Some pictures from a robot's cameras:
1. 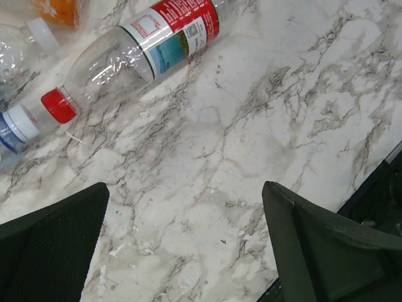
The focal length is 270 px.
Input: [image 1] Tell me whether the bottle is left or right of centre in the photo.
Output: Left.
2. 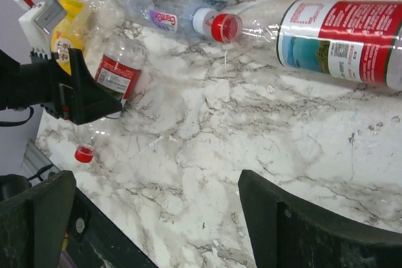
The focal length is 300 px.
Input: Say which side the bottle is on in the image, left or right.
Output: Right.
